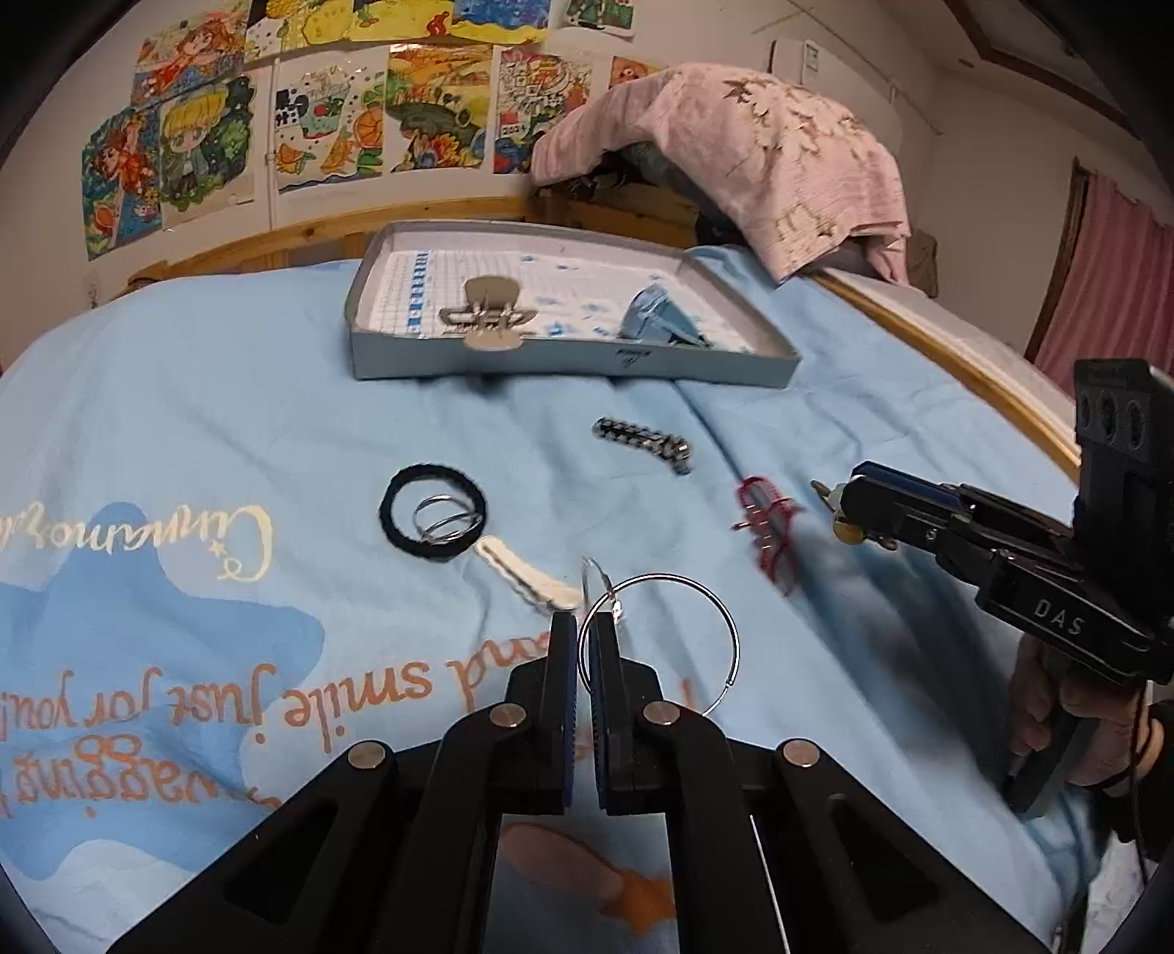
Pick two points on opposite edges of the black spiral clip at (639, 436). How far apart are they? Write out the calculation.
Actual size ≈ 5.8 cm
Opposite edges: (600, 418), (689, 460)
Size in pixels = sqrt((689 - 600)^2 + (460 - 418)^2) = 98 px
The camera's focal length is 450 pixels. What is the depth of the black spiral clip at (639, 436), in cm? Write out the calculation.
Depth = focal length * actual size / size in pixels = 450 * 5.8 / 98 = 26.6 cm
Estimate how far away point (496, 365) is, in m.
0.273
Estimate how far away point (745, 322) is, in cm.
40.6
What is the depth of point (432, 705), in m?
0.140
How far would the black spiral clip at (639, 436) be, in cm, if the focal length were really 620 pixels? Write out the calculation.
Depth = focal length * actual size / size in pixels = 620 * 5.8 / 98 = 36.7 cm
